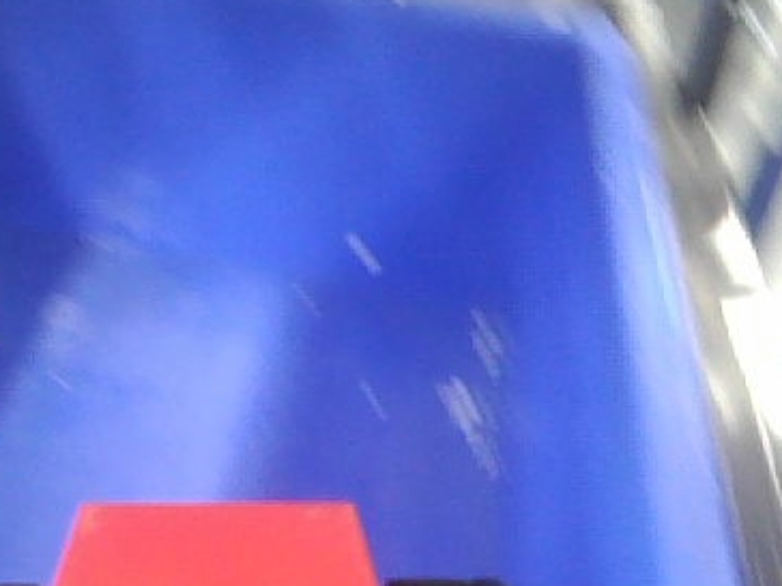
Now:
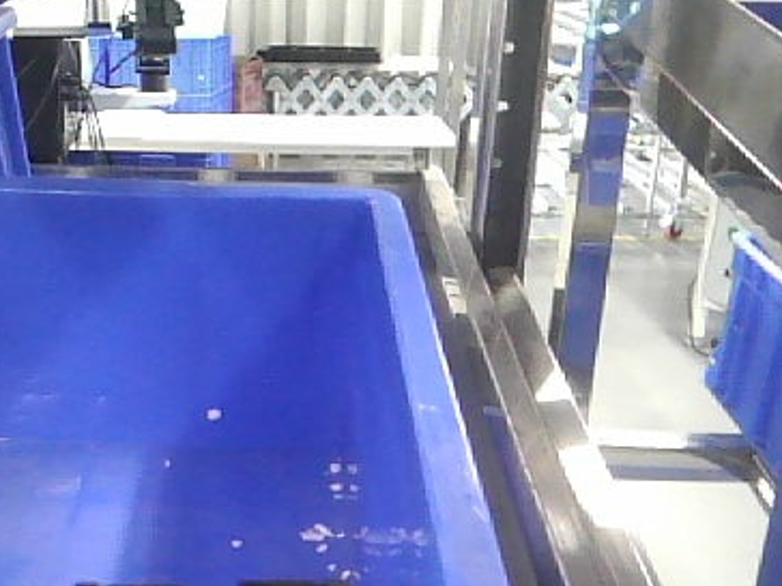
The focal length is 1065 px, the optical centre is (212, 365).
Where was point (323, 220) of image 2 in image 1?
[529, 56]
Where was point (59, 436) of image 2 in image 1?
[194, 253]
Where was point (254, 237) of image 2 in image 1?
[446, 66]
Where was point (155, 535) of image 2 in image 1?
[286, 378]
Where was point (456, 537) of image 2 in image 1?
[678, 494]
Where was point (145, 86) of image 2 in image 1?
out of view
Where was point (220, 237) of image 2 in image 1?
[406, 61]
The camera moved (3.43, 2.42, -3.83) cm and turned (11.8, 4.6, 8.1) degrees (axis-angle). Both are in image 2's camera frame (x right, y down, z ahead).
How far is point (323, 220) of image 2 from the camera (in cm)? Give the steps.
Same point in image 1: (529, 56)
Lens distortion: small
With the camera's turn undone = (529, 56) rotated by (-11.8, -4.6, -8.1) degrees = (399, 254)
Disparity in x = 399 − 323 = 76 px
Pixels from centre = 399 − 212 = 187 px
Depth = (focal length × move right − pixels from centre × move ahead) ÷ disparity = (1065 × 3.43 − 187 × (-3.83)) ÷ 76 = (3652.95 − (-716.21)) ÷ 76 = 4369.16 ÷ 76 = 57.5 cm
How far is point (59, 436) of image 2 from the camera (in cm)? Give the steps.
Same point in image 1: (194, 253)
Lens distortion: small
With the camera's turn undone = (194, 253) rotated by (-11.8, -4.6, -8.1) degrees = (108, 482)
Disparity in x = 108 − 59 = 49 px
Pixels from centre = 108 − 212 = -104 px
Depth = (focal length × move right − pixels from centre × move ahead) ÷ disparity = (1065 × 3.43 − (-104) × (-3.83)) ÷ 49 = (3652.95 − 398.32) ÷ 49 = 3254.63 ÷ 49 = 66.4 cm
